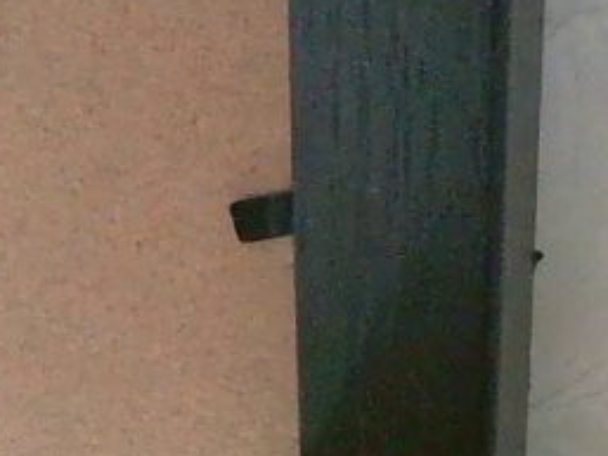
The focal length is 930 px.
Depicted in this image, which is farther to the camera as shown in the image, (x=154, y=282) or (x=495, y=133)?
(x=154, y=282)

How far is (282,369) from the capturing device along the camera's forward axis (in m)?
0.11

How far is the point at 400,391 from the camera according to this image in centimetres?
8.1

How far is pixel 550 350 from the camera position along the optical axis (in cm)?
10.2

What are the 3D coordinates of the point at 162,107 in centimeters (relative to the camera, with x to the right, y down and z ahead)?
(-1.7, -1.4, 11.1)

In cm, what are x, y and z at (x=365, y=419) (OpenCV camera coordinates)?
(0.6, 1.7, 8.3)

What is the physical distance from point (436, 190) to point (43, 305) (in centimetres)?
6.7

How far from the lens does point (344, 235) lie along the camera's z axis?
0.08 meters

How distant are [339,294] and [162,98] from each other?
4.1cm

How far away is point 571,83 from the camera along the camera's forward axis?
0.09 m

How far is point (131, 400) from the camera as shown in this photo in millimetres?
123

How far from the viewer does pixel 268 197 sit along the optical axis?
10.9 cm

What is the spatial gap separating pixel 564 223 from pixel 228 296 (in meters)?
0.04

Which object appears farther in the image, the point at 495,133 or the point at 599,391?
the point at 599,391

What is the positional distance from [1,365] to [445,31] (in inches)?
3.27

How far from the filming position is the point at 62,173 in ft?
0.39

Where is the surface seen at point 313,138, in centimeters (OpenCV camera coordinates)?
(0.1, -0.8, 8.1)

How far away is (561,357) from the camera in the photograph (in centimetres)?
10.1

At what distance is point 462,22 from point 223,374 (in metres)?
0.06

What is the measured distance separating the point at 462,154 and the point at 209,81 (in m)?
0.04
